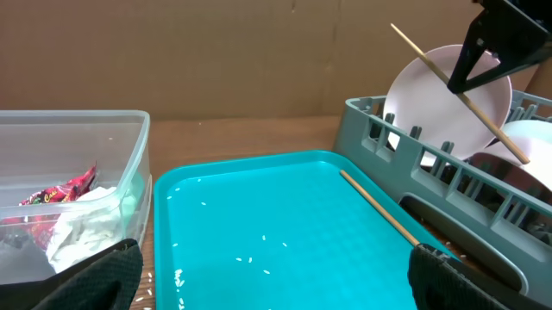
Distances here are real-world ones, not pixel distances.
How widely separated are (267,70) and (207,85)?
0.129 meters

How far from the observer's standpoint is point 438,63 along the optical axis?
0.431 meters

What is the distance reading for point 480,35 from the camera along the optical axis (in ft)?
0.922

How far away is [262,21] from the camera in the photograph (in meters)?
0.536

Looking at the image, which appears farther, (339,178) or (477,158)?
(339,178)

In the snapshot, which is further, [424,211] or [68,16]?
[68,16]

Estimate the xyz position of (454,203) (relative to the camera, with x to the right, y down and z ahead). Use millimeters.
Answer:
(209, 56, 328)

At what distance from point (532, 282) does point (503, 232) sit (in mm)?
48

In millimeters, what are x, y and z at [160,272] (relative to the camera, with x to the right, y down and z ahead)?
(-109, 110, 262)

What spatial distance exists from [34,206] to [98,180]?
0.182m

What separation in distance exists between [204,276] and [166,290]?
3.7 cm

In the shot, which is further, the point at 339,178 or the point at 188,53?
the point at 188,53

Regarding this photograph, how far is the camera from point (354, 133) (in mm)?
456

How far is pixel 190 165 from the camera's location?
40.8cm

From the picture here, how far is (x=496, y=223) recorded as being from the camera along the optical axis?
0.973 feet

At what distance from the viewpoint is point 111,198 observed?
0.693 feet

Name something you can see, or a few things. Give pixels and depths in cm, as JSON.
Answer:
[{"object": "held chopstick", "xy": [472, 107], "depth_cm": 33.2}, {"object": "plate", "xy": [435, 107], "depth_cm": 44.2}]

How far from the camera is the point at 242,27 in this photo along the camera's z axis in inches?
20.95
